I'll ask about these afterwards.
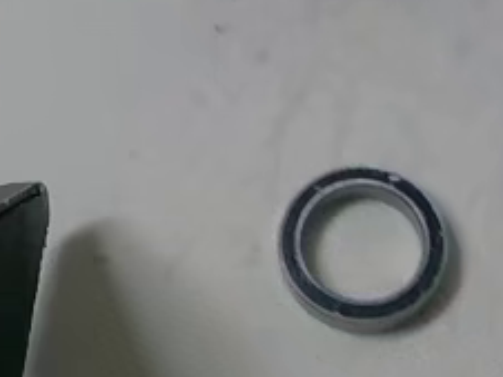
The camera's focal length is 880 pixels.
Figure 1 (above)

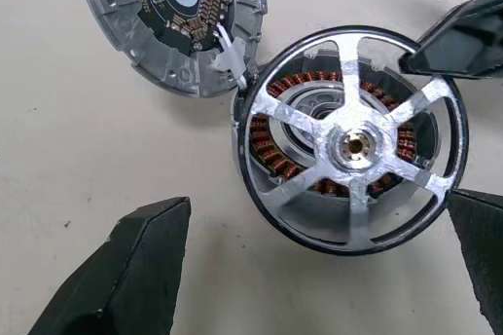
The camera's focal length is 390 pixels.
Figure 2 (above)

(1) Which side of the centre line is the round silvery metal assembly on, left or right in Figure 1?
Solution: right
